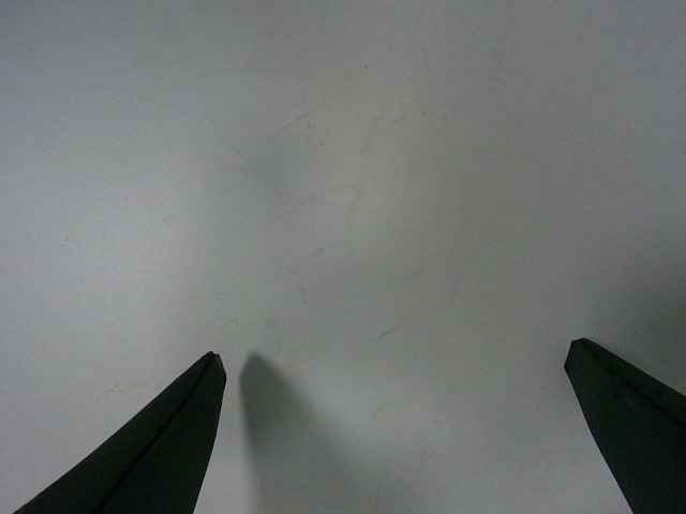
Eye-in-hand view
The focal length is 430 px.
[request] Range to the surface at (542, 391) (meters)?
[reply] 0.103
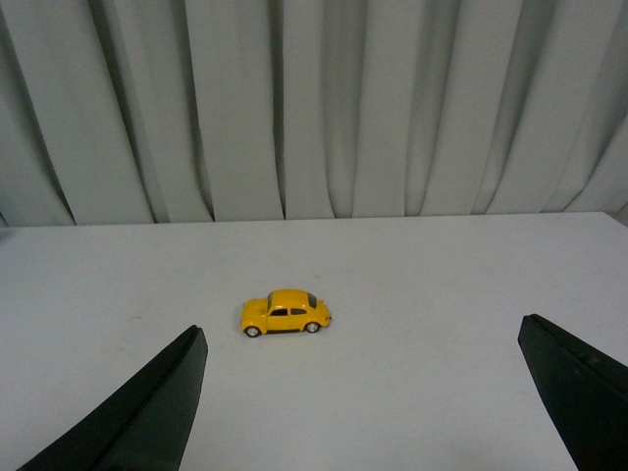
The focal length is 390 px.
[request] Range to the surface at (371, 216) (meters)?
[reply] 0.674
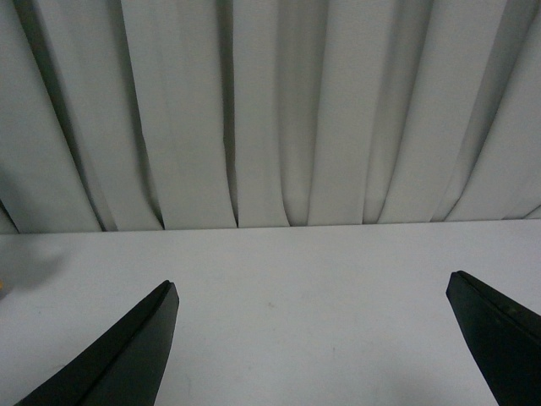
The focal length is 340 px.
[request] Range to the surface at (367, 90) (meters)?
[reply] 0.449
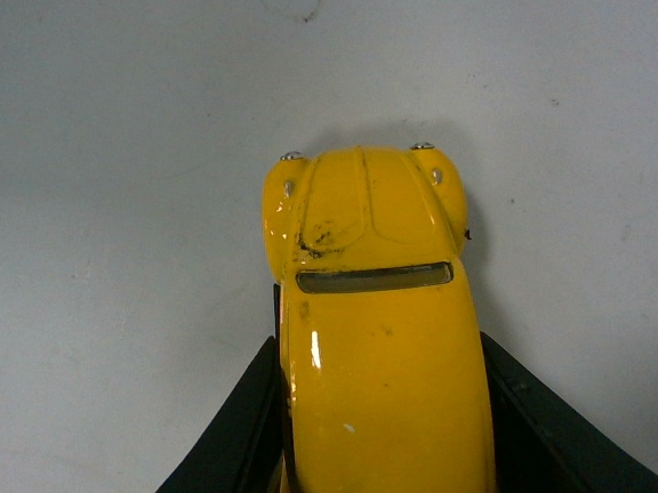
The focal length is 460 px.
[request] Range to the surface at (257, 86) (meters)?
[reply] 0.130
